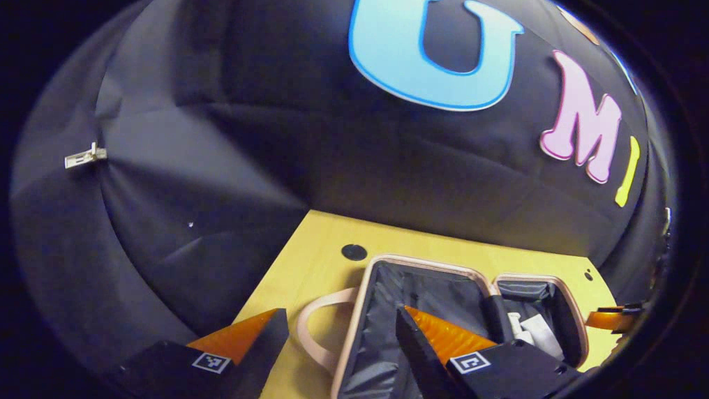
how far away is the pink carry handle at (315, 310) from the camera in this shot 31.2 cm
How far apart, point to point, are the suitcase at (427, 267) and the pink carry handle at (315, 310)? 20.9 cm
distance from camera to the suitcase at (427, 267)? 36.4 cm
How far do you reckon the point at (495, 163) is from the point at (178, 76)? 68.2 cm
At what distance from the camera does the point at (424, 55) appear? 26.7 cm
Which is farther out, the point at (398, 191) or the point at (356, 227)? The point at (356, 227)
Determine whether the point at (178, 76) is located at a distance greater than 60 cm from the camera. True or false? False
Estimate the true distance between the point at (398, 191) and the point at (313, 100). 25.4 cm
